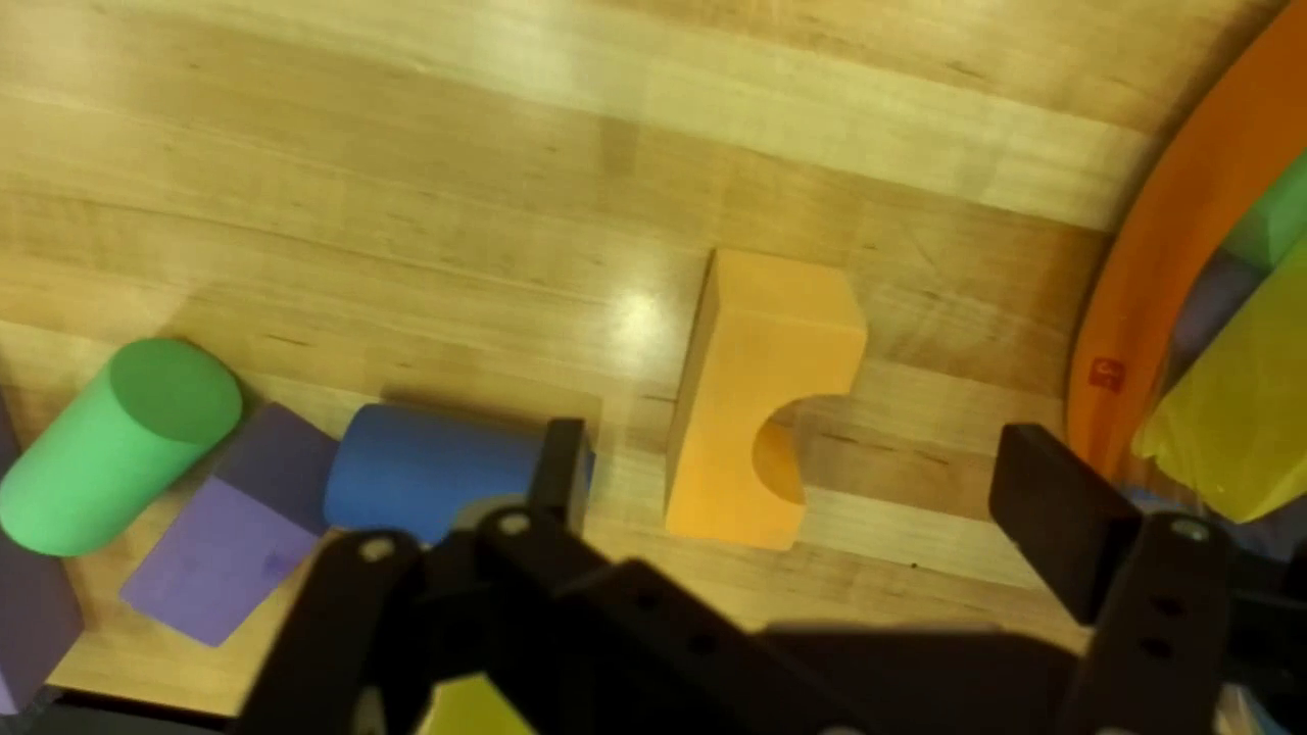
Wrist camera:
Tell me if the purple block would slide into a 5 centimetres opening without touching the sides.
Options: Yes | No
Yes

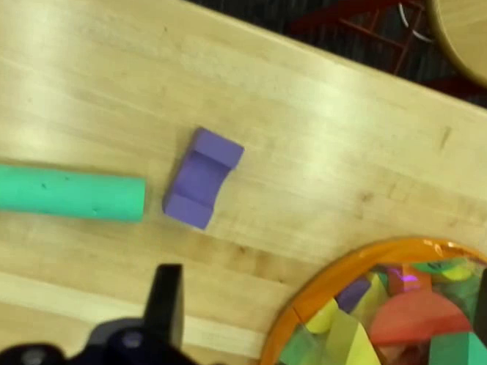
Tell me if the purple notched block would slide into a 10 centimetres opening without touching the sides.
Options: No | Yes
Yes

